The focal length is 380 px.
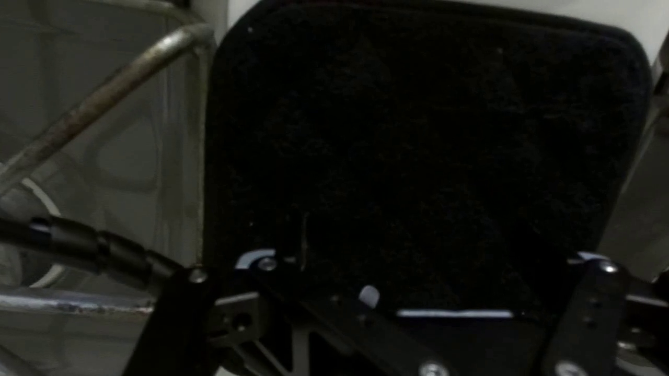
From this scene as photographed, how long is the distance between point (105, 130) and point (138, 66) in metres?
0.07

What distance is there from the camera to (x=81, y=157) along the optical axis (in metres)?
0.17

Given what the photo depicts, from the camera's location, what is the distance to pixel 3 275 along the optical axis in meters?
0.16

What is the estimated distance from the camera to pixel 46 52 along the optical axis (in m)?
0.15

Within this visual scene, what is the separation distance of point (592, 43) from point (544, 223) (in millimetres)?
73

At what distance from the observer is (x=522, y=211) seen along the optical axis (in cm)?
16.4

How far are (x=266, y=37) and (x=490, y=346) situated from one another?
0.382ft

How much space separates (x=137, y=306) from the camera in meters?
0.15

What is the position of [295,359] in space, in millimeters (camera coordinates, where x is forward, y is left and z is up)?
(99, 11, -44)

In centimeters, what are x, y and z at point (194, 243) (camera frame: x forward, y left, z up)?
(18.2, 6.8, -2.5)

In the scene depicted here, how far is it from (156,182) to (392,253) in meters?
0.11

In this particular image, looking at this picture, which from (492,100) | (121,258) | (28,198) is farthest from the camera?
(28,198)

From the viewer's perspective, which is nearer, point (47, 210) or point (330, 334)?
point (330, 334)

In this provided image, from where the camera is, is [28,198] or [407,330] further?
[28,198]

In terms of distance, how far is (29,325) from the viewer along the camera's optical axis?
0.20 metres

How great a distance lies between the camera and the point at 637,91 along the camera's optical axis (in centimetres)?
14.6

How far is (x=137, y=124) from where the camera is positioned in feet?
0.54

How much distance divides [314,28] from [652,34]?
13.0cm

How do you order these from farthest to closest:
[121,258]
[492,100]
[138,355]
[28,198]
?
[28,198] > [492,100] > [121,258] > [138,355]

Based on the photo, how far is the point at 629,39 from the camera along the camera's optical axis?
0.14 m

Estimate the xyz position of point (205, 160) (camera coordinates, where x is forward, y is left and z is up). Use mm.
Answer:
(154, 53, 12)

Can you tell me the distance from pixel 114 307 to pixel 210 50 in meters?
0.10

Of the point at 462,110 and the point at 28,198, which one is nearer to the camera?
the point at 462,110
